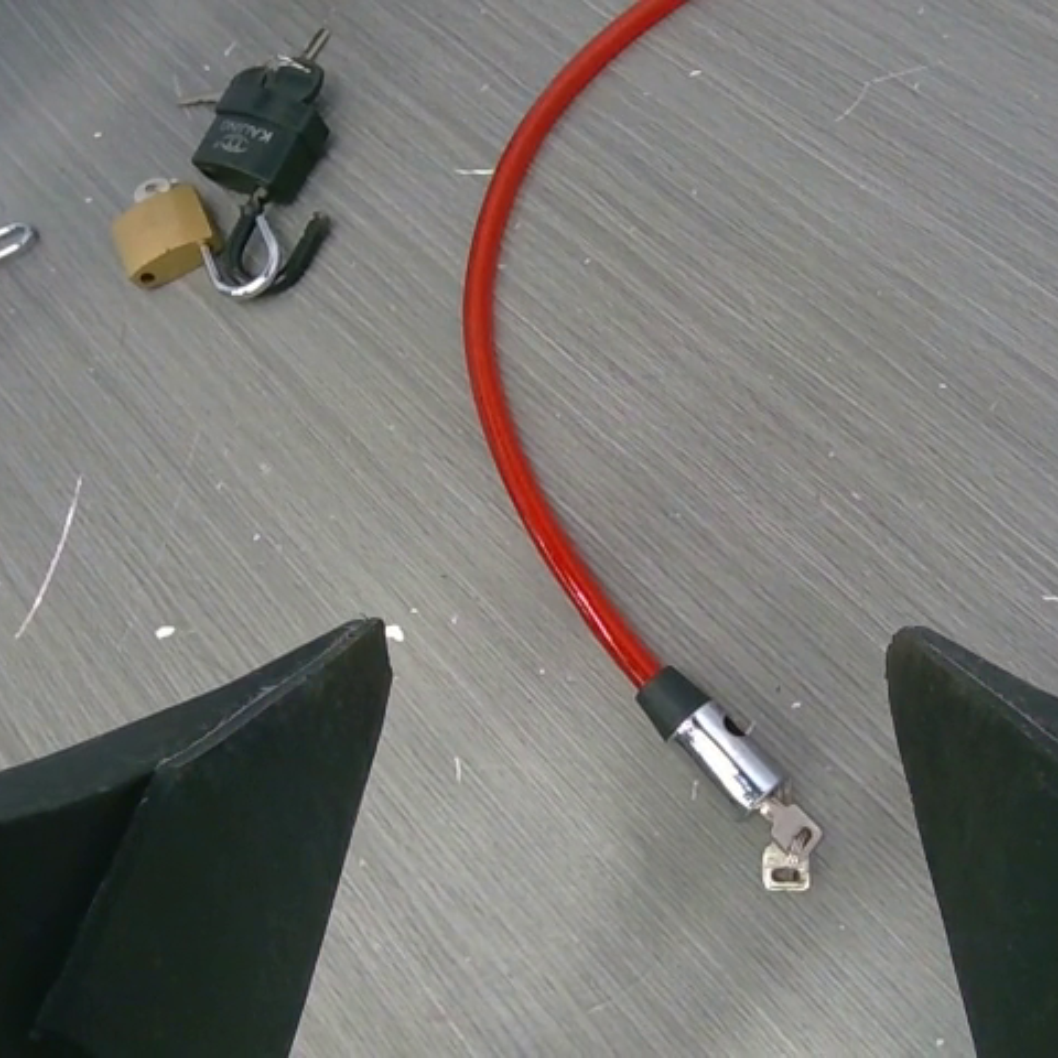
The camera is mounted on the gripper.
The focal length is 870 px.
I'm curious how wide the black padlock is. Report lengths in m. Round it. Use a full sentence.
Answer: The breadth of the black padlock is about 0.06 m.
